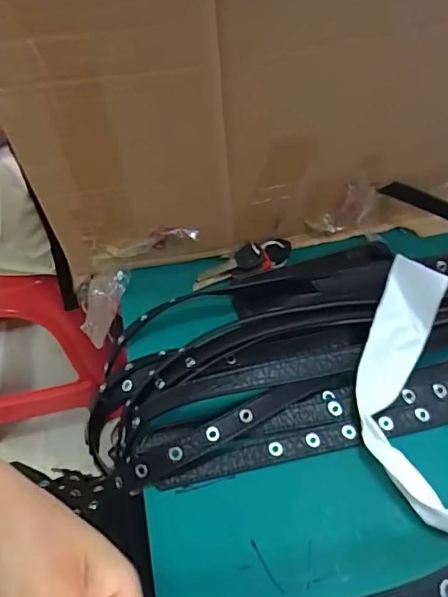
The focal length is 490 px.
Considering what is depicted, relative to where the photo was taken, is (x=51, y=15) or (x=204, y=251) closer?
(x=51, y=15)

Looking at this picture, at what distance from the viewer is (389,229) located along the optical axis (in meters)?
0.524

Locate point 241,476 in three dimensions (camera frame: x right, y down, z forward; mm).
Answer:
(14, 132, 374)

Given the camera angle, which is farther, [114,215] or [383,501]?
[114,215]

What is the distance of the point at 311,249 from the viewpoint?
0.514m

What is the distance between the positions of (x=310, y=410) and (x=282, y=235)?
191 millimetres

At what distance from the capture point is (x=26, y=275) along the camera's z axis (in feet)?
2.817

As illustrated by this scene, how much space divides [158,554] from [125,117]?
0.317 metres

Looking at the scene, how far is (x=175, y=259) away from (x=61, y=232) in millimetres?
114

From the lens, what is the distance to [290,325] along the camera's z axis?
39.9 cm

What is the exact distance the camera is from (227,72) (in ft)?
1.155

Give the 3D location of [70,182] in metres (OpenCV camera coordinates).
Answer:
(-0.131, -0.100, 0.420)

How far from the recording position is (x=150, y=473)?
14.68 inches

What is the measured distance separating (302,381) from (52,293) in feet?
2.056

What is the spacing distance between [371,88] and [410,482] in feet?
0.976

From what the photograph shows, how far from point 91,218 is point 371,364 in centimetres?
27.8

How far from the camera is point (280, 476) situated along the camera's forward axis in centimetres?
37.1

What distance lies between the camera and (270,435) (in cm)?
38.8

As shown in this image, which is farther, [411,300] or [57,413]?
[57,413]

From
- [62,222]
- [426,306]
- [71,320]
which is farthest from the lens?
[71,320]

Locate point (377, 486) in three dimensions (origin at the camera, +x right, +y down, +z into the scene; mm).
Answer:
(111, 135, 360)

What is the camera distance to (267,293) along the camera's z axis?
47.5 centimetres

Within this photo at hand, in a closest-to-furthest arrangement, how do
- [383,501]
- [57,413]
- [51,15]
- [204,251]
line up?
1. [51,15]
2. [383,501]
3. [204,251]
4. [57,413]
